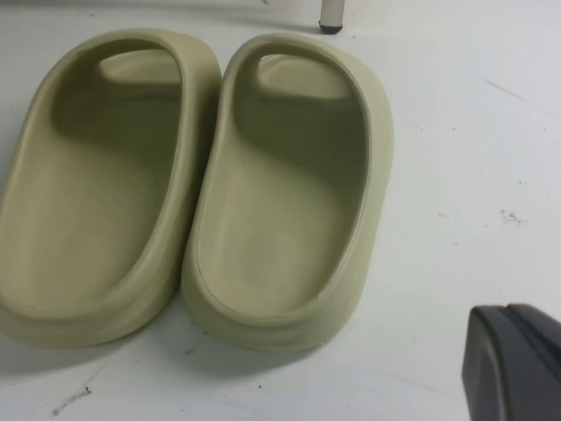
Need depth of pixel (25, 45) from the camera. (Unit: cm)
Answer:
46.2cm
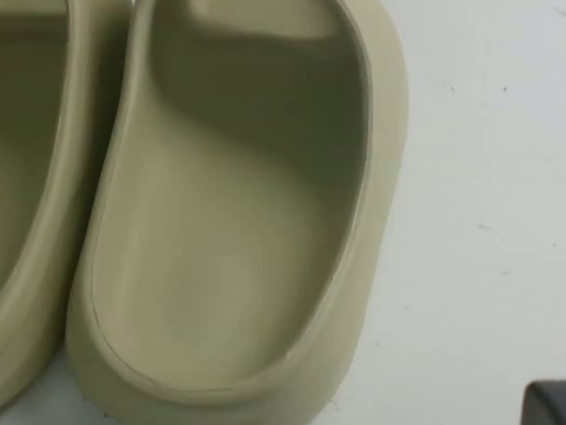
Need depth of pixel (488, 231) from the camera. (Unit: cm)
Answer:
33.0cm
